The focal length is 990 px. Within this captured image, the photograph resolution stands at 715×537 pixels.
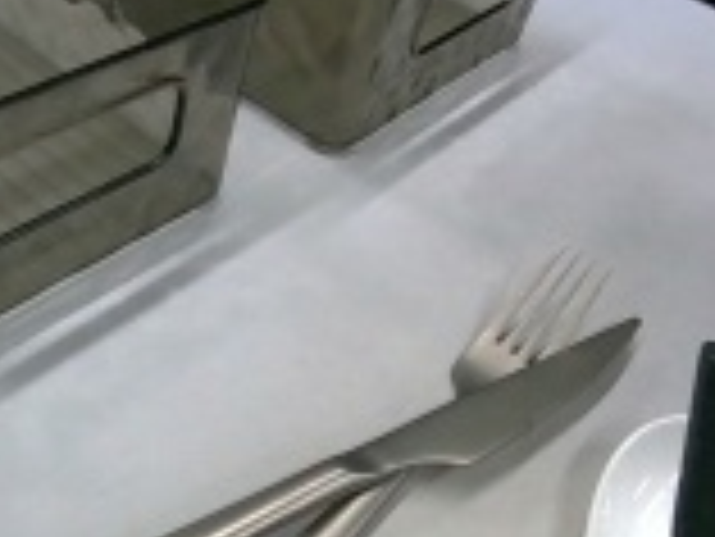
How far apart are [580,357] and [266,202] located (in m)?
0.117

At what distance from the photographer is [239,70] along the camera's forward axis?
30.3 centimetres

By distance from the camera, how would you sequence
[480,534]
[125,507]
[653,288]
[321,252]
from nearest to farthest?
[125,507]
[480,534]
[321,252]
[653,288]

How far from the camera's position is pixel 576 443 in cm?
30.2

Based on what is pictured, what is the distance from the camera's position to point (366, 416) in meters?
0.289

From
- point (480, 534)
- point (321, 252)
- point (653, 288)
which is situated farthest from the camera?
point (653, 288)

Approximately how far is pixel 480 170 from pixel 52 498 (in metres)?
0.218

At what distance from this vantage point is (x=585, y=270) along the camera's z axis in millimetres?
364

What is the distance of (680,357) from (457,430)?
0.100 m

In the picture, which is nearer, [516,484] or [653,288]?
[516,484]

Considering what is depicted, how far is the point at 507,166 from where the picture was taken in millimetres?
402

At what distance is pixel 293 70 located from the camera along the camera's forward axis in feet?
1.200

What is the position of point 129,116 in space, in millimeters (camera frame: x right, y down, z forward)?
(-81, -53, 344)

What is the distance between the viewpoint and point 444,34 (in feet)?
1.317

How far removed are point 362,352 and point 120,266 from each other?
0.080 metres

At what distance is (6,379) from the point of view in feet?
0.864

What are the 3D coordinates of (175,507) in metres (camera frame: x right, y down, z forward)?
(-0.047, 0.062, 0.249)

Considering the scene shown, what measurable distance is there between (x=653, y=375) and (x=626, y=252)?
2.41 inches

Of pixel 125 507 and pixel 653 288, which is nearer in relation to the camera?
pixel 125 507

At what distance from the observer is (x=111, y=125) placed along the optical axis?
34.9 cm

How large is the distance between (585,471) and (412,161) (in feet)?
0.469

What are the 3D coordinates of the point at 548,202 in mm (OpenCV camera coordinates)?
(71, -24, 390)
